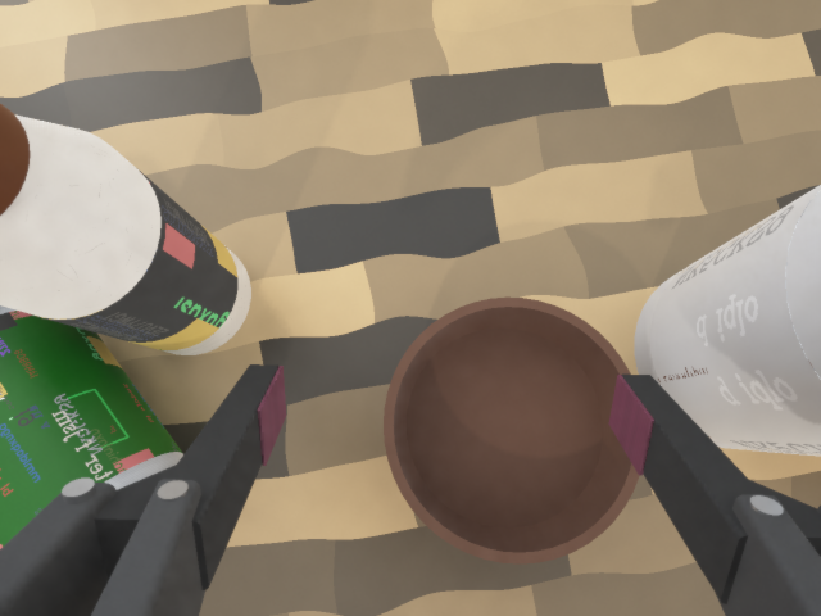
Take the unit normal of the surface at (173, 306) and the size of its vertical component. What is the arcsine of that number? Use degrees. 0
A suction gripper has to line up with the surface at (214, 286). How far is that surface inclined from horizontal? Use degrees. 90
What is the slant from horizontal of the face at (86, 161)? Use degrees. 68
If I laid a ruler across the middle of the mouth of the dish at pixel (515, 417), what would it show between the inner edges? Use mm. 74
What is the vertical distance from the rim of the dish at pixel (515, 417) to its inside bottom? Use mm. 21
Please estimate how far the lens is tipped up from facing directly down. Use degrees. 12
